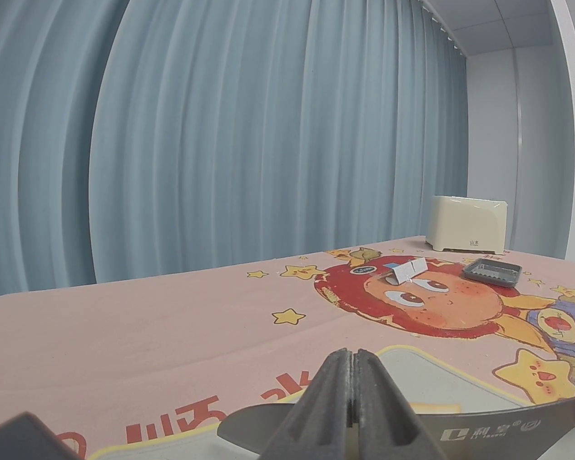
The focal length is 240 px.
Operator: What's the camera's distance to the cream toaster at <468, 225> in centimetres? Roughly is fine.
Robot: 53
Operator: The spot at <171, 204> — depth in centimetres? Roughly is fine.
Robot: 83
Operator: The cream toaster at <468, 225> to the spot at <458, 70>, how far in centimetres? Roughly is fine.
Robot: 243
Operator: Could you check if the spot at <301, 327> is closer to the camera than 10 cm? (Y/N)
Robot: N
